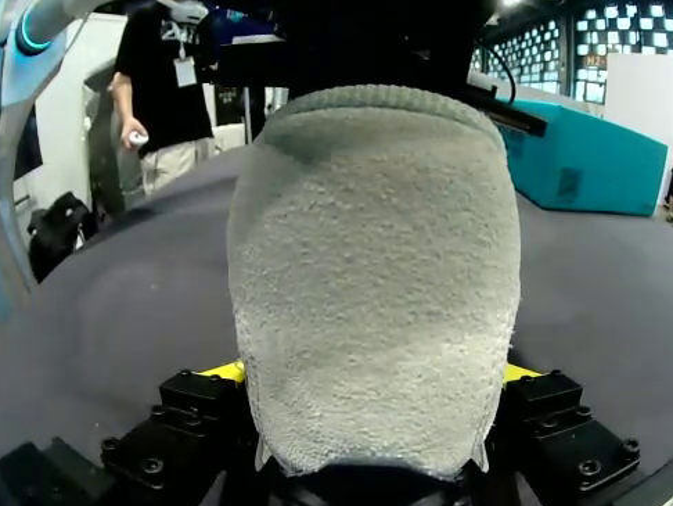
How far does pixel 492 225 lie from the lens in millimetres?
57

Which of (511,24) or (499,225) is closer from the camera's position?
(499,225)

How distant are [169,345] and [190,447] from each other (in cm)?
12.7

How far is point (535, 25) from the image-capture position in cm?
378.0

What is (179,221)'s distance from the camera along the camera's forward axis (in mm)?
333

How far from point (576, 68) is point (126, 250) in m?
7.080

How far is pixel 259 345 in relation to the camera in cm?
6.6

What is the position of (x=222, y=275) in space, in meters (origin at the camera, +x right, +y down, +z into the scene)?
(-0.092, 0.018, 0.222)

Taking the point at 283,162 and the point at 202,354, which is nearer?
the point at 283,162

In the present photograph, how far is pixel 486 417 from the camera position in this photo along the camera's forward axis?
0.190 feet

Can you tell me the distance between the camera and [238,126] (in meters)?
4.041

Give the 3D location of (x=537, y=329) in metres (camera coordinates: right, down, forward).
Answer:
(0.123, 0.048, 0.145)

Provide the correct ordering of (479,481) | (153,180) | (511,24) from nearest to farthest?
(479,481), (153,180), (511,24)

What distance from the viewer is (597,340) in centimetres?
12.4

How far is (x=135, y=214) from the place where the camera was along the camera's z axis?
14.96 inches

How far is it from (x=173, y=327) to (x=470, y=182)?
7.49 inches

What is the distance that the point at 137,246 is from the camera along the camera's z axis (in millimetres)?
282

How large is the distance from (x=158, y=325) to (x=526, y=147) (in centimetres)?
46.7

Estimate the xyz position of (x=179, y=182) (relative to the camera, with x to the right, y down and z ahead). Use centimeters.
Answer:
(-32.3, -14.0, 52.0)

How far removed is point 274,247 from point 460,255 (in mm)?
39

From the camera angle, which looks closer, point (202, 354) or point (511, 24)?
point (202, 354)

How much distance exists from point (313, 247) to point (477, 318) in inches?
1.50

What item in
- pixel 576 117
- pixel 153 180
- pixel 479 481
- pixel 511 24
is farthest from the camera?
pixel 511 24
